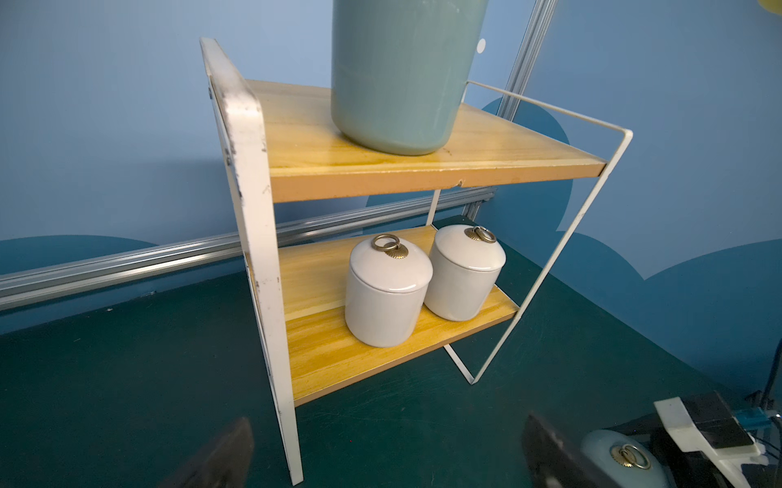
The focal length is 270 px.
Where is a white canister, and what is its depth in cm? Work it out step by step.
Location: (389, 275)
Edges: (365, 342), (400, 239)
Apparent span = √((400 − 365)² + (342 − 239)²) = 109 px
True span ≈ 9.5 cm
Depth = focal length × true span ÷ apparent span = 270 × 9.5 ÷ 109 = 23.5 cm
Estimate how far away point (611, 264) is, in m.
0.654
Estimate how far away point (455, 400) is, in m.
0.395
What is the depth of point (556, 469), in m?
0.074
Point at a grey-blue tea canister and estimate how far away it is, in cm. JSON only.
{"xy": [403, 44], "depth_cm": 11.7}
